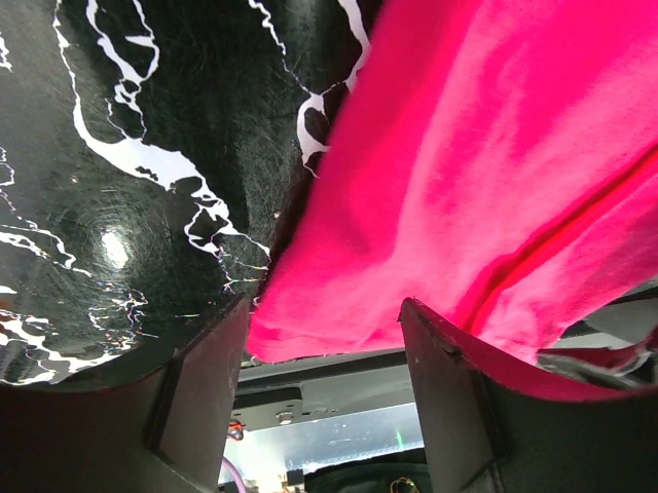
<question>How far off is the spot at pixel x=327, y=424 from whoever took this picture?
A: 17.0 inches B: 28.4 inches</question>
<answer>A</answer>
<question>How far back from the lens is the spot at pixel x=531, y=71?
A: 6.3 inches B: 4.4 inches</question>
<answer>B</answer>
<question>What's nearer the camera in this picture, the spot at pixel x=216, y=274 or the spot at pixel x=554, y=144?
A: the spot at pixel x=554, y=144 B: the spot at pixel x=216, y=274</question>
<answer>A</answer>
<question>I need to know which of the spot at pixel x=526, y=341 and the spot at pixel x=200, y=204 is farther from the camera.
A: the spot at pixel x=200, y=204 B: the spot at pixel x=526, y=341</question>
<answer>B</answer>
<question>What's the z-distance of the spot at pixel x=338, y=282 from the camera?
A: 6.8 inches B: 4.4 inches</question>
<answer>A</answer>
